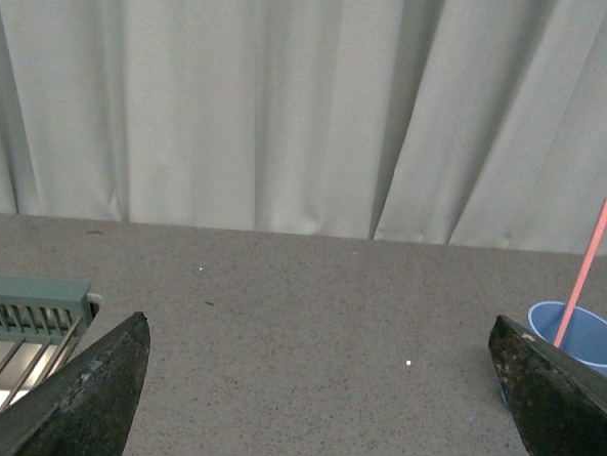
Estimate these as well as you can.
Should the end effector go left or right so it's aligned with the blue cup?
(A) right
(B) left
A
